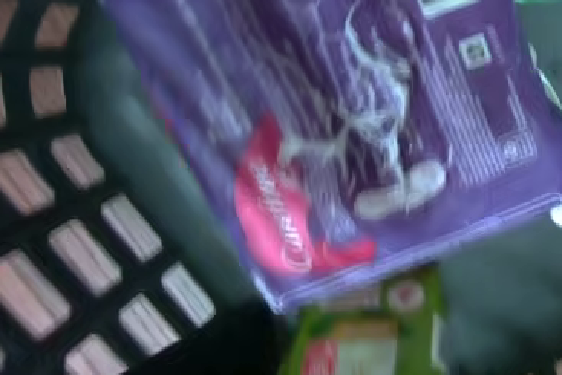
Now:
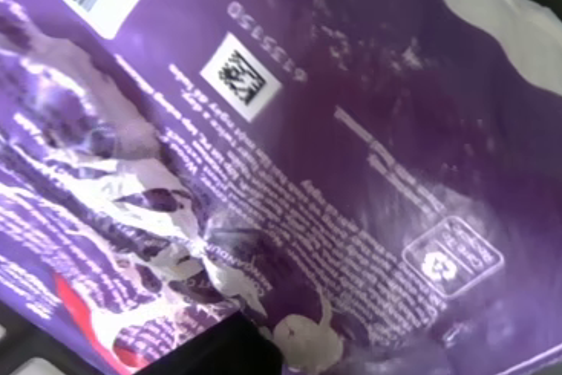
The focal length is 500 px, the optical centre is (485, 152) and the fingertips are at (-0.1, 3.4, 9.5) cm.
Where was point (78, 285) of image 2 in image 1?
[285, 120]
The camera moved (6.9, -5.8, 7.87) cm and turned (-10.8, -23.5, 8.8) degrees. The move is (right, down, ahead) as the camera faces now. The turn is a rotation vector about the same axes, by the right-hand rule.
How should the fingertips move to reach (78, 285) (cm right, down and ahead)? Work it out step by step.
In image 1: (285, 120)
Lens distortion: small
Without the rotation = (285, 120) rotated by (10.8, 23.5, -8.8) degrees = (488, 43)
Disparity in x = 488 - 78 = 410 px
Pixels from centre = 488 - 485 = 3 px
Depth = (focal length × move right - pixels from centre × move ahead) / disparity = (500 × 6.9 - 3 × 7.87) / 410 = (3450 - 23.61) / 410 = 3426.39 / 410 = 8.4 cm
Right of the camera = (x - centre x) × depth / focal length = (78 - 485) × 8.4 / 500 = -6.8 cm
Down from the camera = (y - centre y) × depth / focal length = (285 - 152) × 8.4 / 500 = 2.2 cm
From the fingertips = (right, down, depth) - fingertips = (-6.8, 2.2, 8.4) - (-0.1, 3.4, 9.5) = (-6.7, -1.2, -1.1) cm
Between the fingers? no
